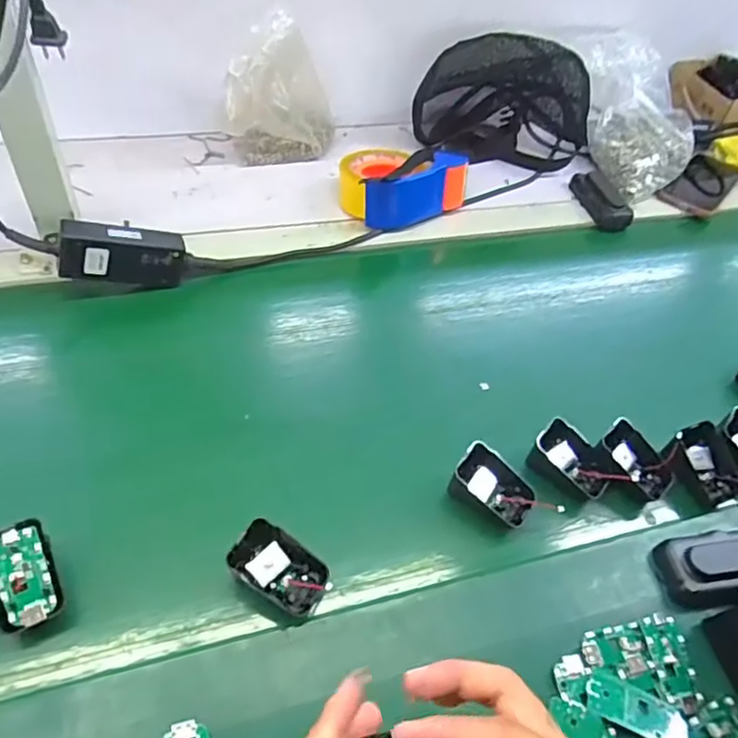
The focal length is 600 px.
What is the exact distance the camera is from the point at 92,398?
70.8cm

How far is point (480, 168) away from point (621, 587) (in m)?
0.602

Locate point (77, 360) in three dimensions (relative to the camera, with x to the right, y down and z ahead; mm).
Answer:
(-335, -10, 694)

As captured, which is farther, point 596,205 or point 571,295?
point 596,205

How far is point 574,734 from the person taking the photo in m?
0.392

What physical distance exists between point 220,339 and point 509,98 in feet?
1.849

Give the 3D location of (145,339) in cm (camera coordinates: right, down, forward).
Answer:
(-27.5, -3.6, 74.1)

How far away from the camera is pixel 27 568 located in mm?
410

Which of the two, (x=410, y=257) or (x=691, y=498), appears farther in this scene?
(x=410, y=257)

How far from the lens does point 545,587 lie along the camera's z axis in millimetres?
469

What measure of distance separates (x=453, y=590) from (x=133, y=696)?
0.228 meters

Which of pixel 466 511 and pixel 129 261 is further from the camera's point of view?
pixel 129 261

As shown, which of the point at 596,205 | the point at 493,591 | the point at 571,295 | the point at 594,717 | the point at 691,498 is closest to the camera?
the point at 594,717

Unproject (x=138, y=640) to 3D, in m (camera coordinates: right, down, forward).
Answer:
(-0.157, 0.185, 0.410)

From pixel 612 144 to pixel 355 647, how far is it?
0.767 meters

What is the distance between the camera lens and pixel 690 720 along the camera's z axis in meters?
0.411

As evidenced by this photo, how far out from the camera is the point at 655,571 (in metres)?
0.479

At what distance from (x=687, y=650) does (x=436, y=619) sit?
7.29 inches

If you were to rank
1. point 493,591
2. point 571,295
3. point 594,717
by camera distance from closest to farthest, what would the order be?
point 594,717
point 493,591
point 571,295

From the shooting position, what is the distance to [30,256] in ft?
2.080

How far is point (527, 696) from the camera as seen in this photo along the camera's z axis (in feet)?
0.940

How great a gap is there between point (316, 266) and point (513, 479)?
15.56 inches

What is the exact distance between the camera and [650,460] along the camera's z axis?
53.3 centimetres
